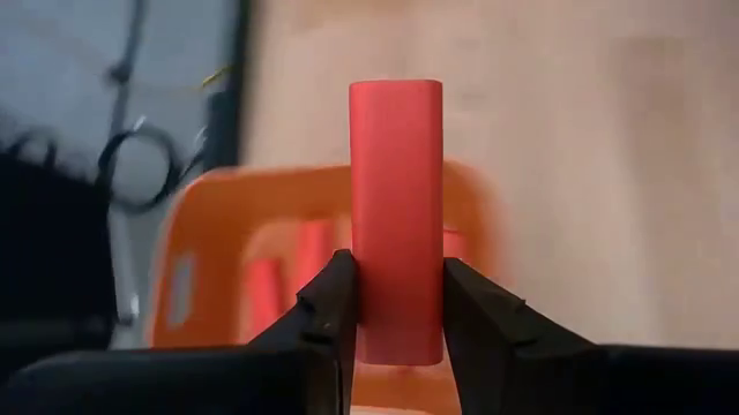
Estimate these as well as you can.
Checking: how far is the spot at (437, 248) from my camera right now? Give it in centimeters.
9.6
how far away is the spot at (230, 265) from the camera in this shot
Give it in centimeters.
29.7
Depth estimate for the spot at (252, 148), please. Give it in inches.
13.0
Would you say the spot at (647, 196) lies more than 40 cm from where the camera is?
no
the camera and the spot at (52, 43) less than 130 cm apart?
no
